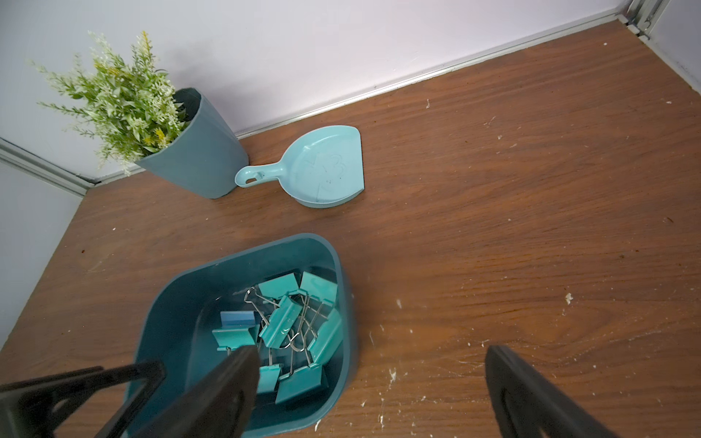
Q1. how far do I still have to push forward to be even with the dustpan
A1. About 33.4 centimetres

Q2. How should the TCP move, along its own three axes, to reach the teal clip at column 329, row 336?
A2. Left: 3.2 centimetres, down: 13.9 centimetres, forward: 12.5 centimetres

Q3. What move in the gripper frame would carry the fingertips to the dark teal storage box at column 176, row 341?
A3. Left: 23.1 centimetres, down: 17.9 centimetres, forward: 14.9 centimetres

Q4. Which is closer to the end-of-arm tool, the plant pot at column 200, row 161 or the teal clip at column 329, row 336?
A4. The teal clip

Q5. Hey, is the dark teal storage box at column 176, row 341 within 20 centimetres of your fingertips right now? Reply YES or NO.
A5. NO

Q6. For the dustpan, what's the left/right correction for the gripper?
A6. Left: 6.9 centimetres

